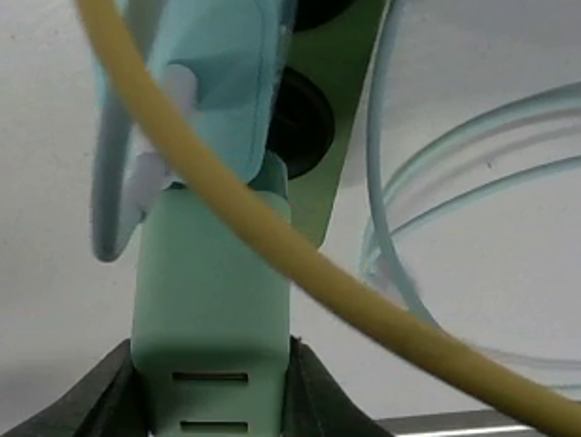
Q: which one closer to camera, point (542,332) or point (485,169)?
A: point (485,169)
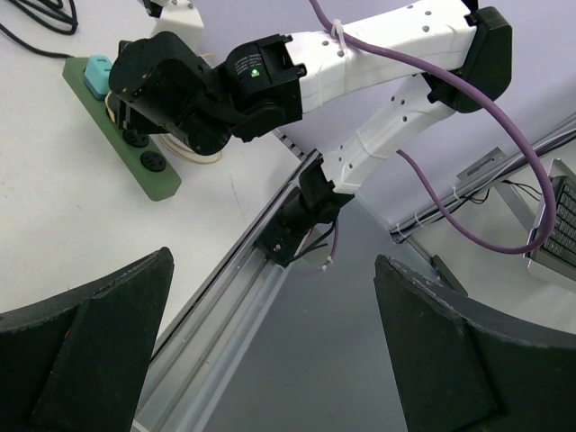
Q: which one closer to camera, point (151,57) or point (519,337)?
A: point (519,337)
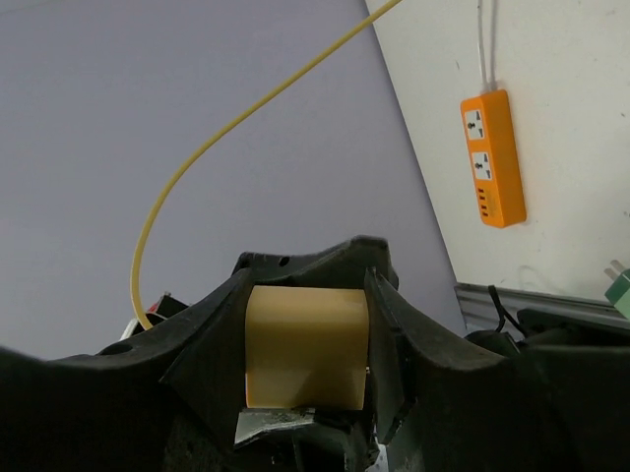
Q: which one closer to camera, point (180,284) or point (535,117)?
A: point (535,117)
